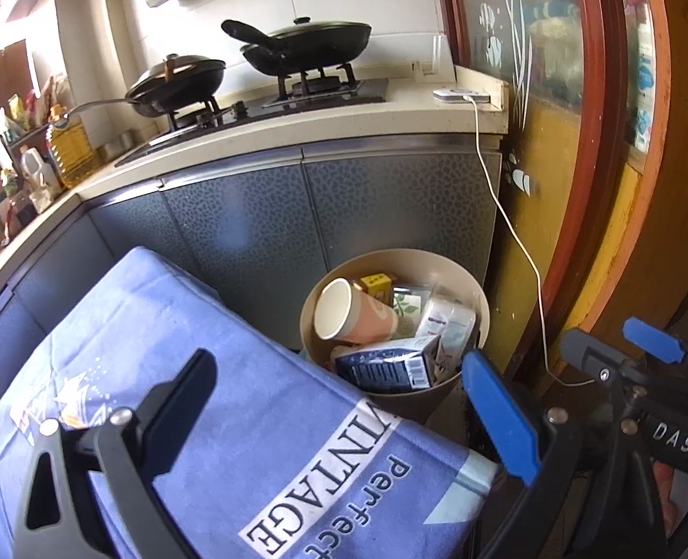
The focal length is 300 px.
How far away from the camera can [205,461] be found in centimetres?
19.8

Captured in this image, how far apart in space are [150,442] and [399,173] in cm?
53.2

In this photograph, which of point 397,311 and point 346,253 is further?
point 346,253

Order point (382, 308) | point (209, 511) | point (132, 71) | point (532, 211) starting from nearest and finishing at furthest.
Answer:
point (209, 511), point (382, 308), point (532, 211), point (132, 71)

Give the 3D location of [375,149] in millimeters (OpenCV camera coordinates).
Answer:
(56, -226, 489)

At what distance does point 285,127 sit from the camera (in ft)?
1.53

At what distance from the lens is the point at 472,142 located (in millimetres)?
445

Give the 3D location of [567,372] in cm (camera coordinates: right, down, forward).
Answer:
(33.3, 14.0, 34.1)

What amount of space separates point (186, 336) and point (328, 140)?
38.9 cm

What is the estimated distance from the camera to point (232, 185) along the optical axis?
0.58m

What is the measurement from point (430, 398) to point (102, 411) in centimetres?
34.2

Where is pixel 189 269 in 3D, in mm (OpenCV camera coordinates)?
(-438, -28, 775)

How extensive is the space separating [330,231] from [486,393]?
0.56 metres

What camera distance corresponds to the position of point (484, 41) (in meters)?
0.45

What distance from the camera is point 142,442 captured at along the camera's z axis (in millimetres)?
59

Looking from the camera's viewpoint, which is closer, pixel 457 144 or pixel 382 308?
pixel 382 308

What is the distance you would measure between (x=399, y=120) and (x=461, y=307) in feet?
1.02

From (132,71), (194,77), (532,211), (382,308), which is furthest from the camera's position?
(132,71)

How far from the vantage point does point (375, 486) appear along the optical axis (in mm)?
181

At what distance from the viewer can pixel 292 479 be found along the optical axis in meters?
0.19

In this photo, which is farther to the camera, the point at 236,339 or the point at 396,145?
the point at 396,145

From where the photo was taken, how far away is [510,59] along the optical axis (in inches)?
14.02

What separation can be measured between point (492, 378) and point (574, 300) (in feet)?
1.15
